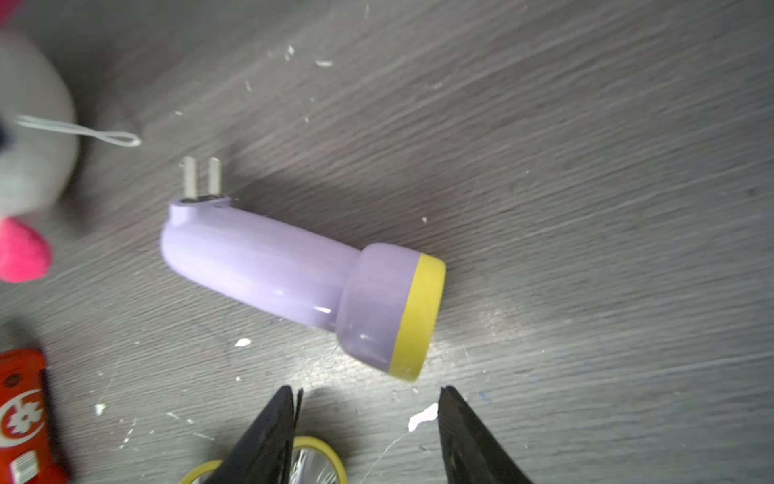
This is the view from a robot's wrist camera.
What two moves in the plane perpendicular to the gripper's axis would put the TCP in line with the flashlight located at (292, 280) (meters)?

Left 0.032 meters / up 0.029 meters

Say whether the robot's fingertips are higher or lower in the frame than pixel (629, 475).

Higher

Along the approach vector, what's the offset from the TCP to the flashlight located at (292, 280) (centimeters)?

About 2.5 centimeters

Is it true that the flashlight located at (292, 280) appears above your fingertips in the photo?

Yes

